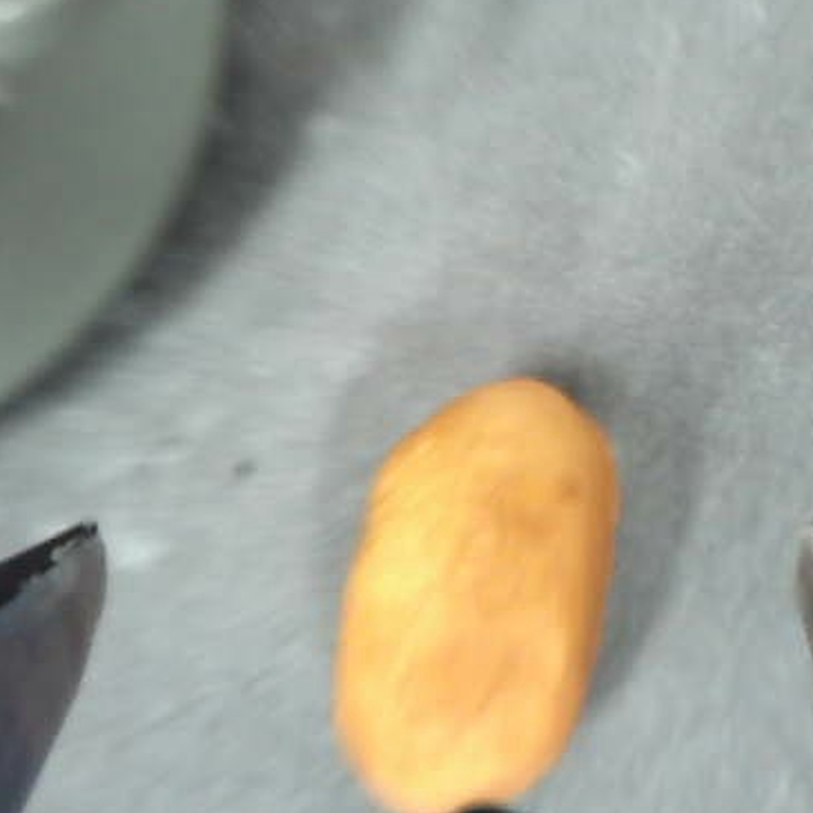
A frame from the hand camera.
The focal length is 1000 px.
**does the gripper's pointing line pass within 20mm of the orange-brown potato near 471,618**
No

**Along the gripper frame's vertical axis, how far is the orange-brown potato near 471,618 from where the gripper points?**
4.5cm down

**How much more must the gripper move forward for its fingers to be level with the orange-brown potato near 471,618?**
Approximately 4.8cm

